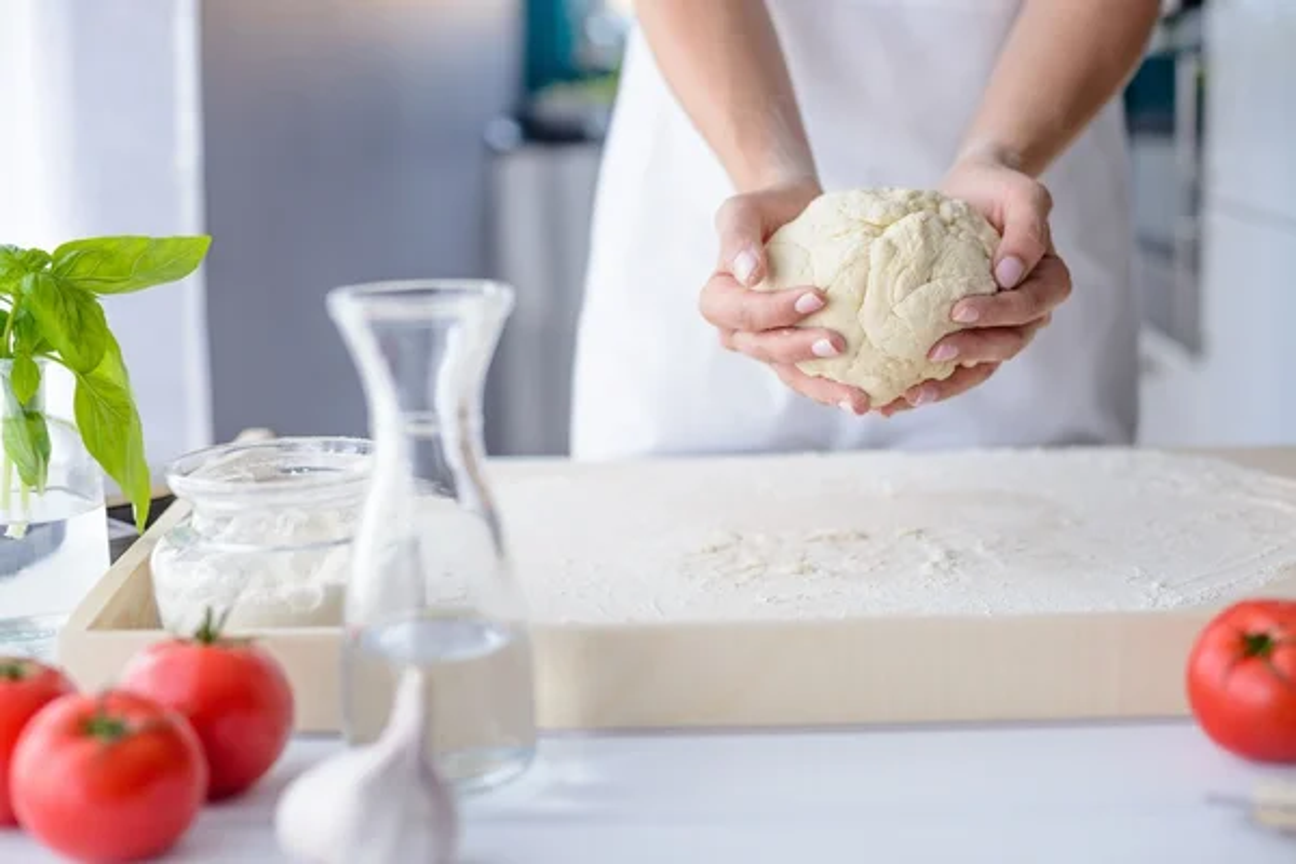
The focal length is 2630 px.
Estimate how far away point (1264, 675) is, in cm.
108.9
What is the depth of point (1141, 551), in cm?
137.7
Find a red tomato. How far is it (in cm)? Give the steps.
Pixel: (109, 776)
Opposite edges: (11, 774), (206, 780)
Size in pixels = √((206 - 11)² + (780 - 774)²) = 195 px
Real size ≈ 7.5 cm
Distance from the camera = focal length · real size / size in pixels = 2630 · 7.5 / 195 = 101.2 cm
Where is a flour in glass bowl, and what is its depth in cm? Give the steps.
Pixel: (262, 534)
Opposite edges: (160, 616), (368, 446)
Size in pixels = √((368 - 160)² + (616 - 446)²) = 269 px
Real size ≈ 12.1 cm
Distance from the camera = focal length · real size / size in pixels = 2630 · 12.1 / 269 = 118.3 cm
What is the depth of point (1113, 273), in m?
1.76
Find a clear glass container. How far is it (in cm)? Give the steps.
Pixel: (433, 532)
Opposite edges: (411, 281), (459, 787)
Size in pixels = √((459 - 411)² + (787 - 281)²) = 508 px
Real size ≈ 20.5 cm
Distance from the camera = focal length · real size / size in pixels = 2630 · 20.5 / 508 = 106.1 cm
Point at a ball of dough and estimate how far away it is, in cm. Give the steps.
Pixel: (884, 279)
Opposite edges: (811, 374), (949, 199)
Size in pixels = √((949 - 811)² + (374 - 199)²) = 223 px
Real size ≈ 11.8 cm
Distance from the camera = focal length · real size / size in pixels = 2630 · 11.8 / 223 = 139.2 cm
